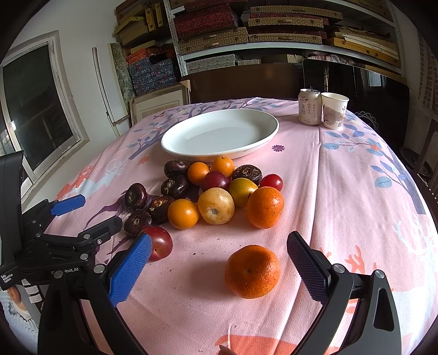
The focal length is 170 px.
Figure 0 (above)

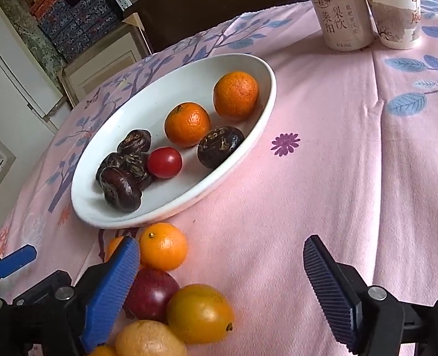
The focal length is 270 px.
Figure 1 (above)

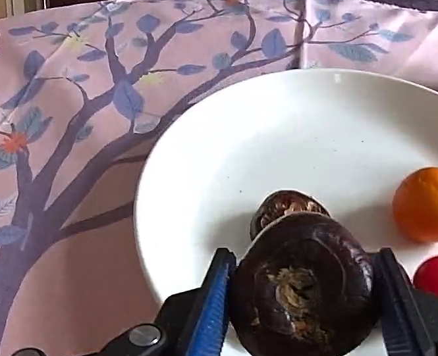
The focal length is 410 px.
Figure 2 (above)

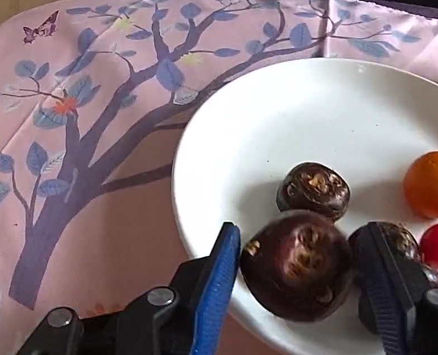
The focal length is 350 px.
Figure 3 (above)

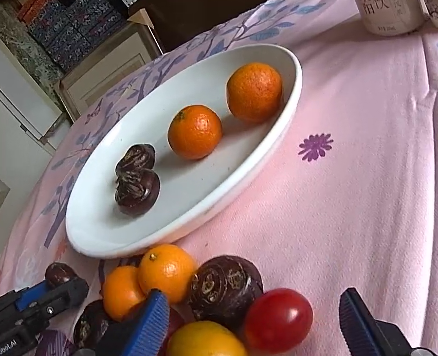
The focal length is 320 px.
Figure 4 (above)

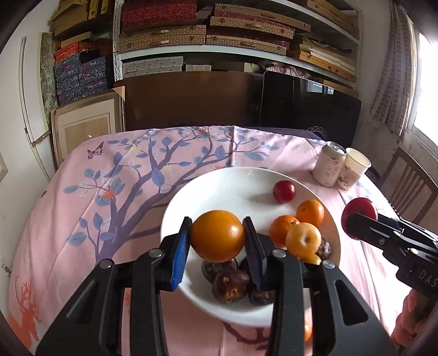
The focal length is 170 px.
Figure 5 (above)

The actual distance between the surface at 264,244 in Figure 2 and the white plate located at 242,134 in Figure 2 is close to 17.0 cm.
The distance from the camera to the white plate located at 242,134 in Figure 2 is 27.6 cm.
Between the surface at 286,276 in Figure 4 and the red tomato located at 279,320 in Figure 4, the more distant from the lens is the surface at 286,276 in Figure 4.
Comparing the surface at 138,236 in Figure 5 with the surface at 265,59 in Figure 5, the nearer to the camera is the surface at 138,236 in Figure 5.
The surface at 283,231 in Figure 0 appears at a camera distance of 17.5 cm.
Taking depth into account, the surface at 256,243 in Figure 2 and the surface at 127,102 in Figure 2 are 24.9 cm apart.
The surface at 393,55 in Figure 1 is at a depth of 21.9 cm.
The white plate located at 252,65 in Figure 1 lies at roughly 27.8 cm from the camera.
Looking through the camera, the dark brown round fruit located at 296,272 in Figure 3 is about 10.4 cm away.
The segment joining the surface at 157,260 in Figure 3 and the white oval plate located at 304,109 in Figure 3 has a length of 16.0 cm.
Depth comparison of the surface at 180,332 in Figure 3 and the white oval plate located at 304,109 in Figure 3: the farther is the white oval plate located at 304,109 in Figure 3.
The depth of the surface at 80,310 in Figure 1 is 6.9 cm.
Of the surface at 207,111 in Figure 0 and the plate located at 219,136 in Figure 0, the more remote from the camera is the surface at 207,111 in Figure 0.
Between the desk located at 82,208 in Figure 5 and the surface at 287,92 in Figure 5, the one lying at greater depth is the surface at 287,92 in Figure 5.
